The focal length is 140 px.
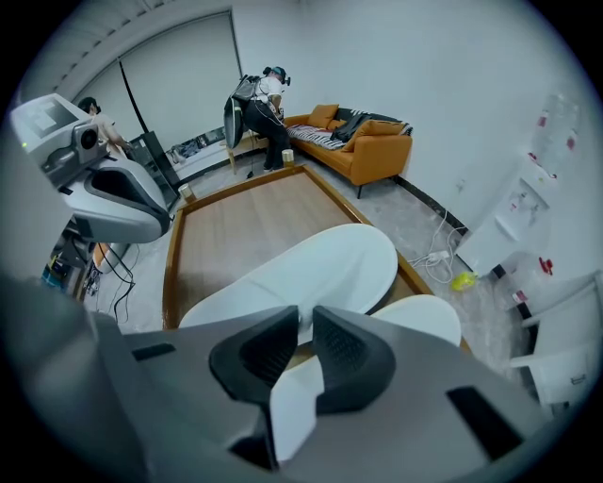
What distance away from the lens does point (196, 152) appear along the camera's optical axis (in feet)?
6.160

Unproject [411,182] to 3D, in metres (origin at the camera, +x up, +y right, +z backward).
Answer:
(0.584, 1.109, -1.231)

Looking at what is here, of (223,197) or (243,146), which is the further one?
(243,146)

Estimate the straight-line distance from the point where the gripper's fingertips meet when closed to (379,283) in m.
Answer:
0.085

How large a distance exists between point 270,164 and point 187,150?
1.642 meters

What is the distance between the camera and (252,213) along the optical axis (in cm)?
23.0

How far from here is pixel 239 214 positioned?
0.231m

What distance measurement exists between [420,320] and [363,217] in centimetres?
14.9

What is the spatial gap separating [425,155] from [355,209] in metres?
1.454

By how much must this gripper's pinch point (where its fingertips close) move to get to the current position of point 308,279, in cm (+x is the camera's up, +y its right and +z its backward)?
(1.0, 1.0, -3.6)

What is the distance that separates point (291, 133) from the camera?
5.807 feet

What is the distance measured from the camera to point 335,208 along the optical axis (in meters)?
0.225

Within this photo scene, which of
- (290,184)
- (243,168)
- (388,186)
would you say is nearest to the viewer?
(290,184)

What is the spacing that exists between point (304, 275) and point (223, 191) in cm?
23.9

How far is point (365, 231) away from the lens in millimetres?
152

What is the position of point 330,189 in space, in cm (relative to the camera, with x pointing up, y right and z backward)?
(8.7, 4.4, -24.1)

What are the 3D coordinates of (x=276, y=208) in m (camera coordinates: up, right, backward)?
(0.052, -0.049, -0.236)

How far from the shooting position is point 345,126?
1.245 metres

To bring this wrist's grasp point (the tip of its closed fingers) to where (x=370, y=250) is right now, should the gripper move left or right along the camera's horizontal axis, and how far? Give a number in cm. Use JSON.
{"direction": "right", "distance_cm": 7.7}

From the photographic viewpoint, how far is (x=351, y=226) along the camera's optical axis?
158mm

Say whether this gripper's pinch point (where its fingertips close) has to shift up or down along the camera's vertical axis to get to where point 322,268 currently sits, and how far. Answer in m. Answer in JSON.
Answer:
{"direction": "up", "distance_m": 0.021}

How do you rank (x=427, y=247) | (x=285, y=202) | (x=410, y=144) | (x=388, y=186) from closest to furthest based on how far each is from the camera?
(x=285, y=202), (x=427, y=247), (x=410, y=144), (x=388, y=186)

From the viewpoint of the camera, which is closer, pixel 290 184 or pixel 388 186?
pixel 290 184

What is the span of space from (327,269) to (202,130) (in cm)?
300.7

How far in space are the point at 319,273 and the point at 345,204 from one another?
12.4 centimetres

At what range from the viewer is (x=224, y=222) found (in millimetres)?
222

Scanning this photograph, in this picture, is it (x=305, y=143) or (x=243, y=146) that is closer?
(x=305, y=143)
